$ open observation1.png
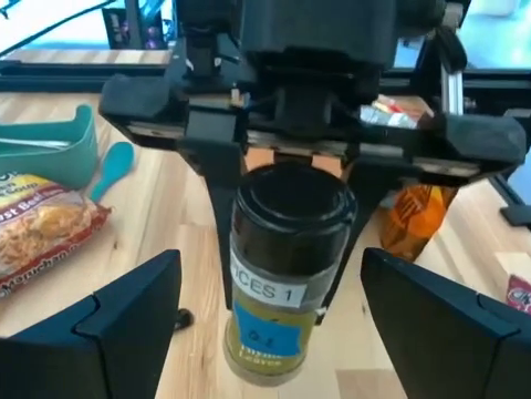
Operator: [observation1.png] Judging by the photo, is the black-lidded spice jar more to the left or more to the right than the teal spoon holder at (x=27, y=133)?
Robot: right
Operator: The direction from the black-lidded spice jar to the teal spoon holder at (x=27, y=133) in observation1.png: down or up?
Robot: up
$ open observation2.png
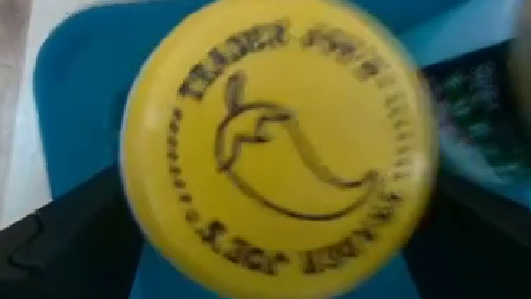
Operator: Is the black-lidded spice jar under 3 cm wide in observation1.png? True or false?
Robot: false
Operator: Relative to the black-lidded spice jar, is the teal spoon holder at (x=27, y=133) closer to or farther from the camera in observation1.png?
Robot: farther
